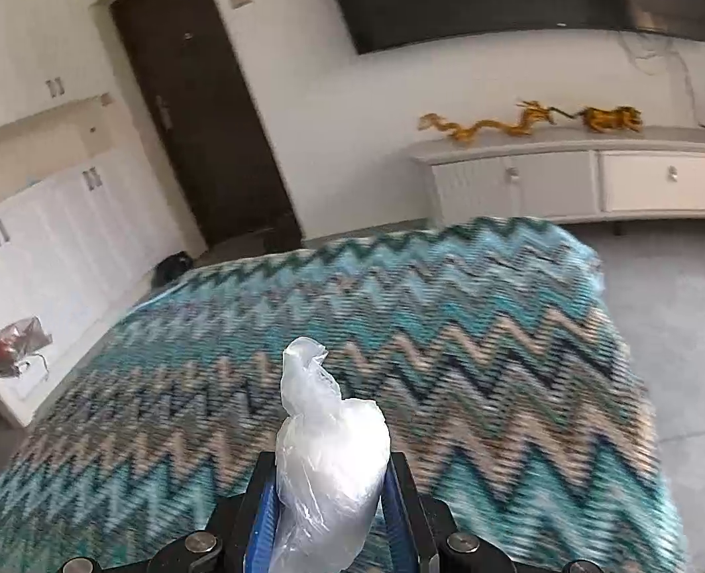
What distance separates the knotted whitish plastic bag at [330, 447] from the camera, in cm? About 10.1 cm
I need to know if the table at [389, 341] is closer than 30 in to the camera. Yes
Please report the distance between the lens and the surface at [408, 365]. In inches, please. About 11.8 in
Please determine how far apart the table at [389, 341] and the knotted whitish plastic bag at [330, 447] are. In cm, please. About 23.6 cm
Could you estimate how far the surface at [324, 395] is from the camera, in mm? About 117 mm
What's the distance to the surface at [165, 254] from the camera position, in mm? About 2486 mm
